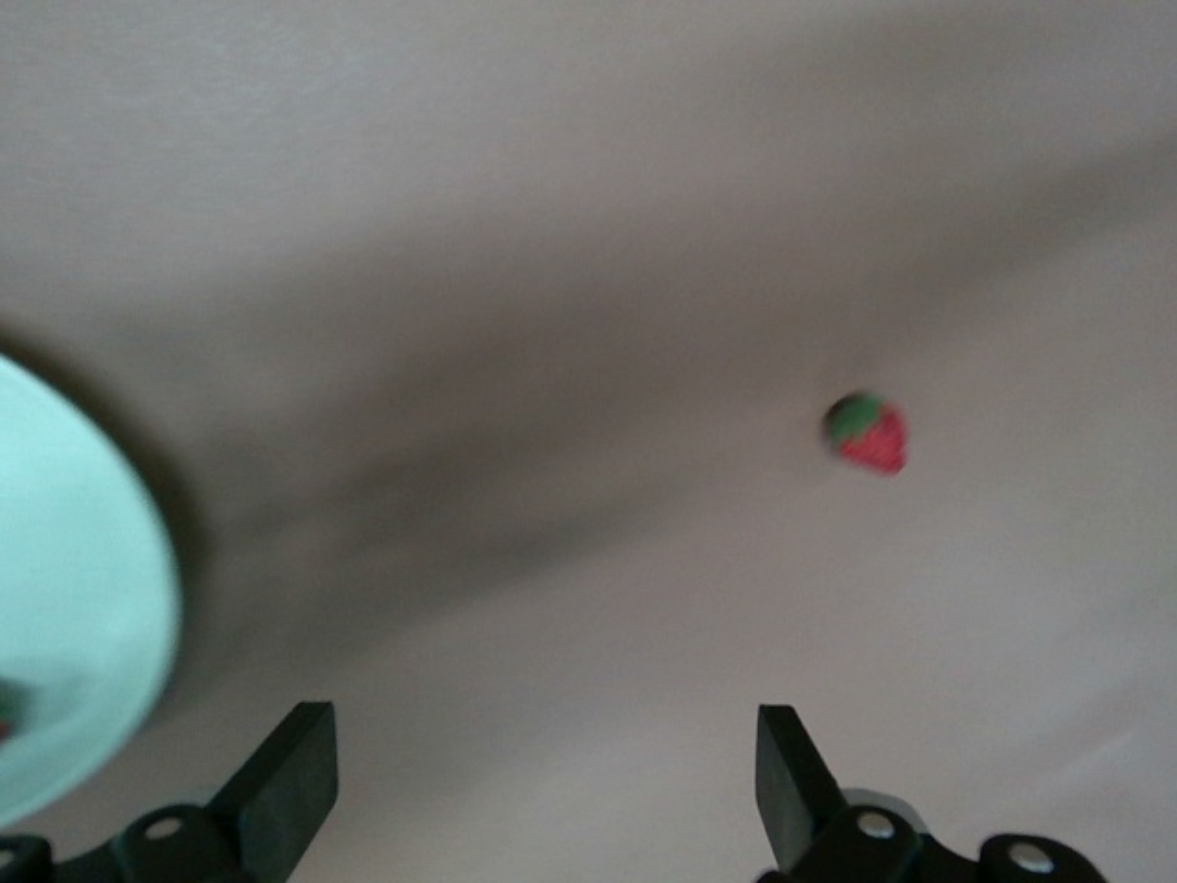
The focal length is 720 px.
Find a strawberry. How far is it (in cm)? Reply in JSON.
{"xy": [865, 424], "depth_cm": 32.5}
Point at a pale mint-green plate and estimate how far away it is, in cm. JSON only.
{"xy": [87, 565], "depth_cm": 24.9}
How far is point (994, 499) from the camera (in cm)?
39.1
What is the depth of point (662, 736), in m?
0.373
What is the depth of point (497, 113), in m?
0.250
